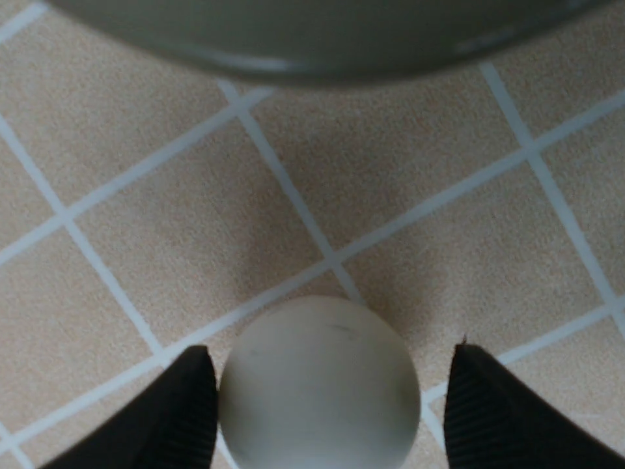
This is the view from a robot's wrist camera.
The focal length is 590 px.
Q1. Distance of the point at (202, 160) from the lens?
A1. It's 5.1 in away.

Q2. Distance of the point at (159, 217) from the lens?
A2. It's 5.2 in away.

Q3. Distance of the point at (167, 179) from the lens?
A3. It's 5.1 in away.

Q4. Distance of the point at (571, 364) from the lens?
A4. It's 5.2 in away.

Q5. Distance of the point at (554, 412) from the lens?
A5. It's 3.4 in away.

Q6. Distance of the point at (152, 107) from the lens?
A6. It's 5.0 in away.

